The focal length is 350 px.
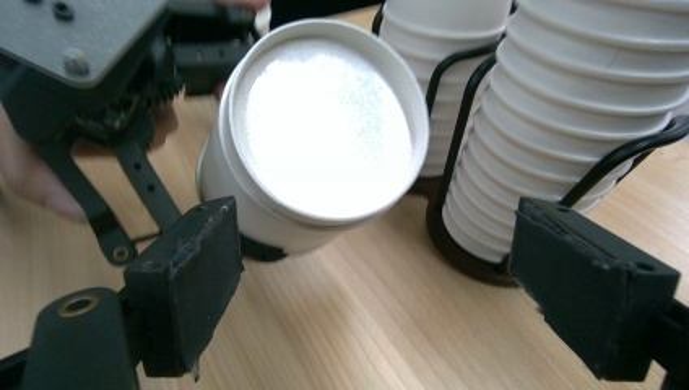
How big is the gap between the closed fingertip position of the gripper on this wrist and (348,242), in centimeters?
16.6

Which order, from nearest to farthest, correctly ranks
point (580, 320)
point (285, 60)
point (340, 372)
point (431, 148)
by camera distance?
1. point (580, 320)
2. point (285, 60)
3. point (340, 372)
4. point (431, 148)

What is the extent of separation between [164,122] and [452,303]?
0.699 ft

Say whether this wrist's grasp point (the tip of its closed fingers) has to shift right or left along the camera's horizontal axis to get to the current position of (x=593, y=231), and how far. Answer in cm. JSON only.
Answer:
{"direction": "right", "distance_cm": 4.6}

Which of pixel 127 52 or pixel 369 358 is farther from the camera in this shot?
pixel 369 358

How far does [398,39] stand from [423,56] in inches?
0.84

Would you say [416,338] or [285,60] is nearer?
[285,60]

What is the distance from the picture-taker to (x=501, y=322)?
23.4 centimetres

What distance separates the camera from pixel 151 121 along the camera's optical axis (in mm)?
151

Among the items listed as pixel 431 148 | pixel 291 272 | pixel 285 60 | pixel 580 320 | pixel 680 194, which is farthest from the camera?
pixel 680 194

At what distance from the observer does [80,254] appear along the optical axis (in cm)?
26.6

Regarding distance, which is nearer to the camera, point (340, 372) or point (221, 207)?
point (221, 207)

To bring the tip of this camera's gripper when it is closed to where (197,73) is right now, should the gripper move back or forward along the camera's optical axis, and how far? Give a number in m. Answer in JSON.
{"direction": "forward", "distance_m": 0.052}

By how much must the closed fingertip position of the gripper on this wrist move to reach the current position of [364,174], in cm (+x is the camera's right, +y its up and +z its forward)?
(-0.3, 1.2, -0.7)

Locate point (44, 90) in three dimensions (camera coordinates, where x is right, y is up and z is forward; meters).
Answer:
(-0.107, 0.037, 0.125)

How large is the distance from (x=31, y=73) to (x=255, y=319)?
0.17 metres

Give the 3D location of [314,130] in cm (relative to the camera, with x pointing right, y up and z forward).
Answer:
(-0.9, 1.9, 10.5)

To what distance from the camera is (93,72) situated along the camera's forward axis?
9.1cm

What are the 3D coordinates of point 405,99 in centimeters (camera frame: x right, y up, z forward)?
(1.9, 3.0, 11.2)

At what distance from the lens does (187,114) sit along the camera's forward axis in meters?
0.39

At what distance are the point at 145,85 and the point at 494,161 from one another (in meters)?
0.18

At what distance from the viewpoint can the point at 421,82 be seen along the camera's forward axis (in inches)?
9.59

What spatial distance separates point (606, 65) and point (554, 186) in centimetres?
6.6

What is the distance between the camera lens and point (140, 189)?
0.14 meters

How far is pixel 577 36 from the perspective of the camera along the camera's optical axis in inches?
5.62

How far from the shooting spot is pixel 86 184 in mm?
132

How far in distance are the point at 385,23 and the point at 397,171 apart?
0.18 meters
